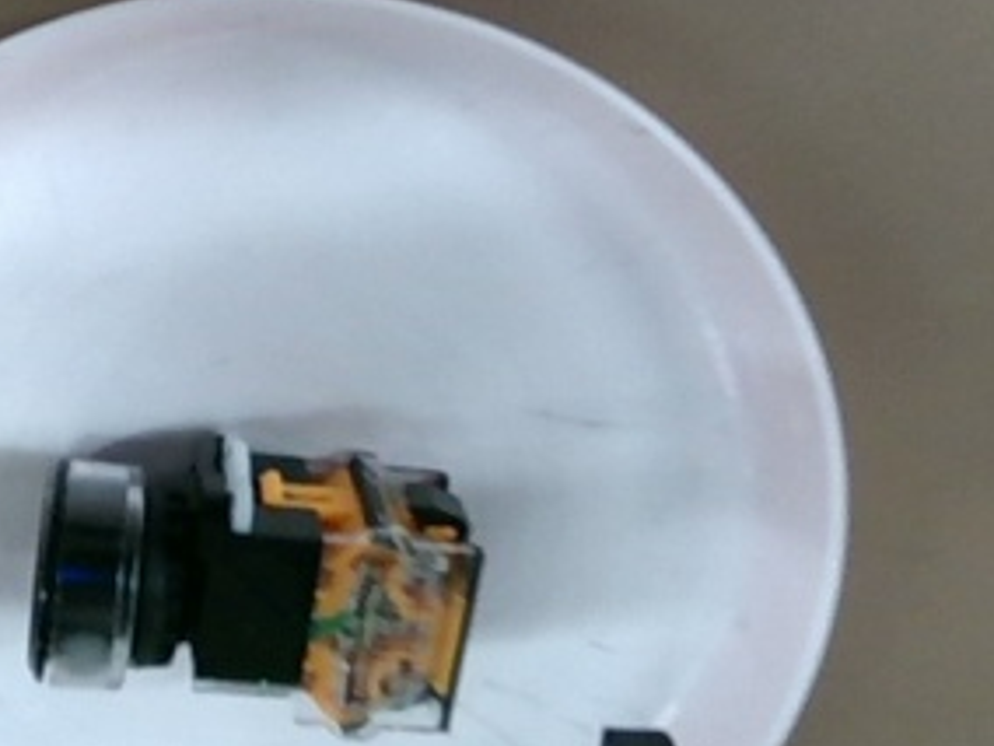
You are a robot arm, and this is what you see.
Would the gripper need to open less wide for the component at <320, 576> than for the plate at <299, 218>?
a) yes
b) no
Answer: a
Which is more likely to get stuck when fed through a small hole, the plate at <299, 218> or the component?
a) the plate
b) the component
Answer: a
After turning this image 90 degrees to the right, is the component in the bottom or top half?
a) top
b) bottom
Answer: a
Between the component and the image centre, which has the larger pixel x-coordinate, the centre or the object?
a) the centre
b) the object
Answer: a
